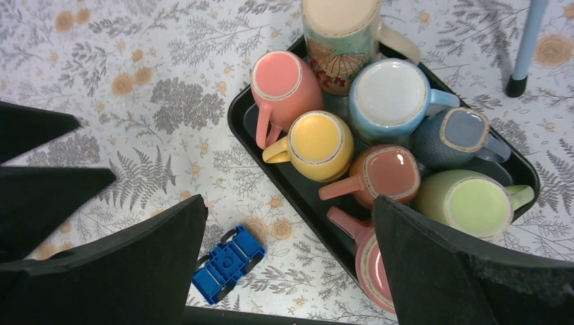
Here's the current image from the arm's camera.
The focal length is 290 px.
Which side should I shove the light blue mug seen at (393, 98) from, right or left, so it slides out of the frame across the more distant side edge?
right
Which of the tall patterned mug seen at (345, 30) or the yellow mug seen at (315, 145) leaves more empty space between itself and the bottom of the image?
the tall patterned mug
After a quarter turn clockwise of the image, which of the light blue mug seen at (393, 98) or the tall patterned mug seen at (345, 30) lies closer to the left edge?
the light blue mug
